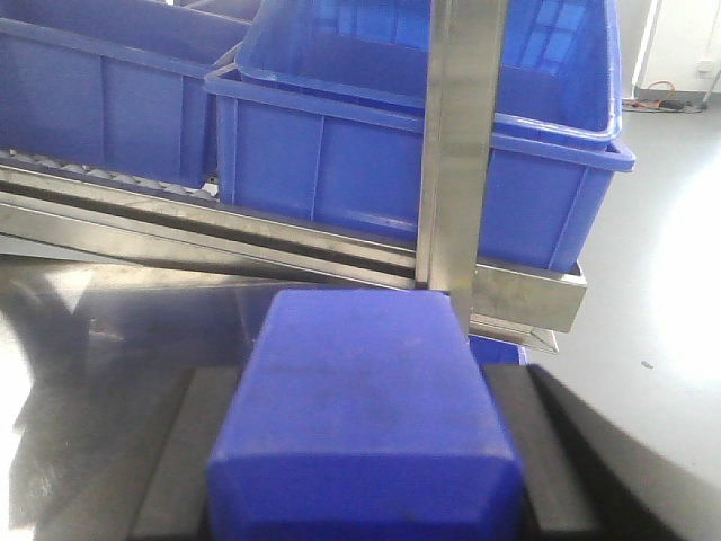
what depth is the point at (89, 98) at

roughly 703 mm

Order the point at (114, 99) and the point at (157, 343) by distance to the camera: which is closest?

the point at (157, 343)

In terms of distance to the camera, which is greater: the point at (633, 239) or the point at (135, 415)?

the point at (633, 239)

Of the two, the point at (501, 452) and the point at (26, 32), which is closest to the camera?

the point at (501, 452)

